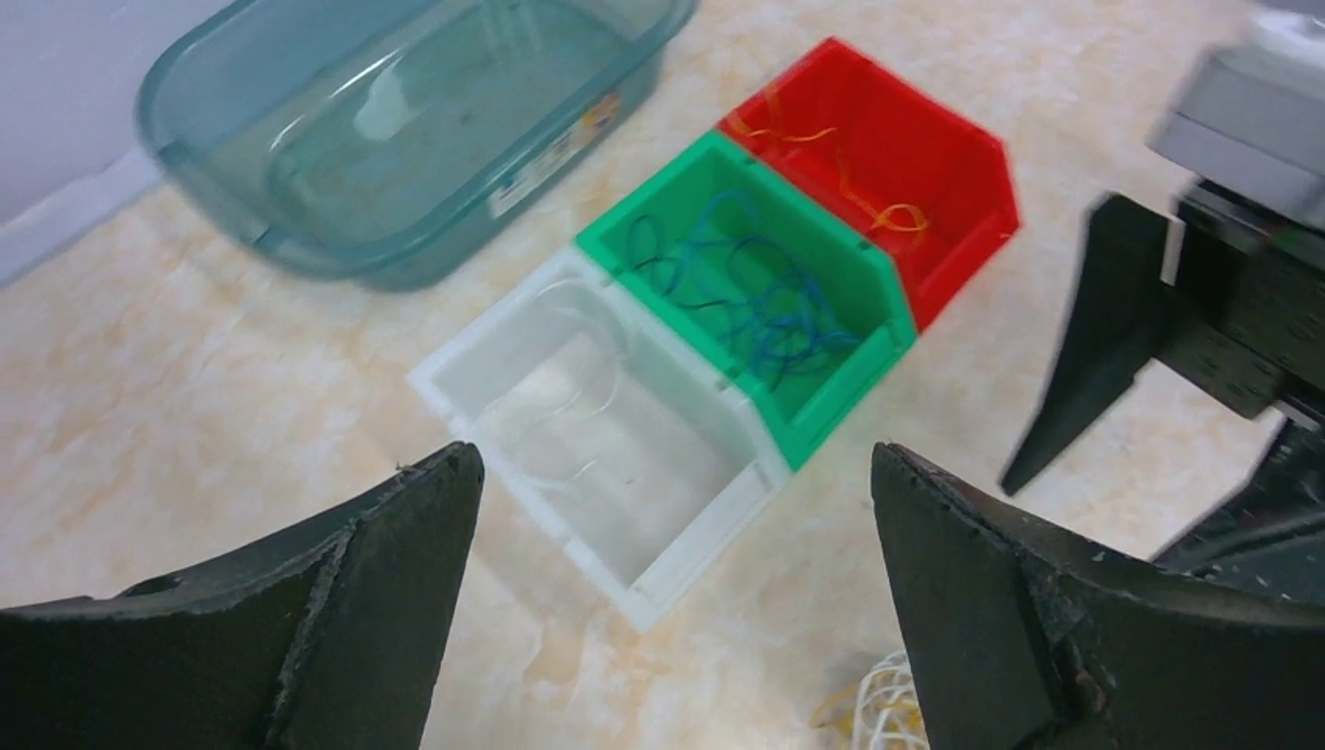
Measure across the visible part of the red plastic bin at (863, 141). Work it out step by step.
Real size: about 17.9 cm
Edge pixels: (791, 67), (985, 260)
Apparent size = sqrt((985 - 791)^2 + (260 - 67)^2) = 274 px
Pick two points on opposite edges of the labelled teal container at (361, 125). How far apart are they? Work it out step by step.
Real size: about 28.1 cm
Edge pixels: (147, 145), (594, 145)
Apparent size = 594 - 147 = 447 px
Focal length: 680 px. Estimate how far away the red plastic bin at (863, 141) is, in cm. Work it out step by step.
Distance from the camera = focal length * real size / apparent size = 680 * 17.9 / 274 = 44.4 cm
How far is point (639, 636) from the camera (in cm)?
37.8
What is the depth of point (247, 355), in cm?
44.8
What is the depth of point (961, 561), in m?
0.101
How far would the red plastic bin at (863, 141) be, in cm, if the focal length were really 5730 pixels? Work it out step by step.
Distance from the camera = focal length * real size / apparent size = 5730 * 17.9 / 274 = 374.3 cm
